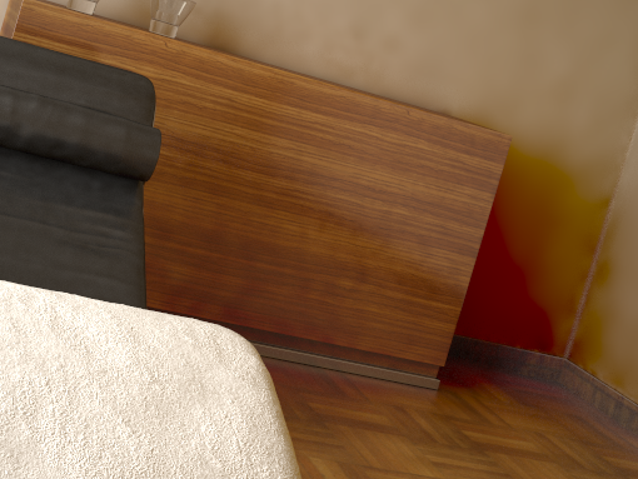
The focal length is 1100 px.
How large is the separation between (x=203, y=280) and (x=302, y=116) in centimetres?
60

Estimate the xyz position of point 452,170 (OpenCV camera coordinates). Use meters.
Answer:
(0.44, -0.23, 3.69)

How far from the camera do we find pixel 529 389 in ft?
14.1

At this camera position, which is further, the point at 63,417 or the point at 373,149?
the point at 373,149

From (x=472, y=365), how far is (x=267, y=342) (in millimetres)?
1067

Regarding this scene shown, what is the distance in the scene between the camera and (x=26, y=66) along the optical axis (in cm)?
257

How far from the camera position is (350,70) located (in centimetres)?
395

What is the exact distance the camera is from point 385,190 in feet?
11.9

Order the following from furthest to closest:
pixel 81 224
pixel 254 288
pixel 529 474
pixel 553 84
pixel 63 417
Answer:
1. pixel 553 84
2. pixel 254 288
3. pixel 529 474
4. pixel 81 224
5. pixel 63 417

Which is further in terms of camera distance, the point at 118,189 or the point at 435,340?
the point at 435,340

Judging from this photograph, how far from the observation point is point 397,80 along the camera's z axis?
13.2ft

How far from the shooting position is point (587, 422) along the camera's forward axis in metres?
4.10

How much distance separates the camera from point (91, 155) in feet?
8.20

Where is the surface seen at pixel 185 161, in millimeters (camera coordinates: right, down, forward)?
(-407, -235, 3367)

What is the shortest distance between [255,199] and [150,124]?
83 centimetres

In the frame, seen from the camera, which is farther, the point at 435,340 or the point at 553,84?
the point at 553,84

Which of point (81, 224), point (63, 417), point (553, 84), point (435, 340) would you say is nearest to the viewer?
point (63, 417)

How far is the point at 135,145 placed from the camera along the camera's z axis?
253cm

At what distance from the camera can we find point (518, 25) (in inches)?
163

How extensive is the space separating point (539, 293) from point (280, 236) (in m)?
1.36

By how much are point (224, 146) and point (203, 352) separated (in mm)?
1784

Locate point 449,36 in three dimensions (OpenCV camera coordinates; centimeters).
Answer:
(48, -75, 405)

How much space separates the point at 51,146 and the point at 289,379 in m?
1.30
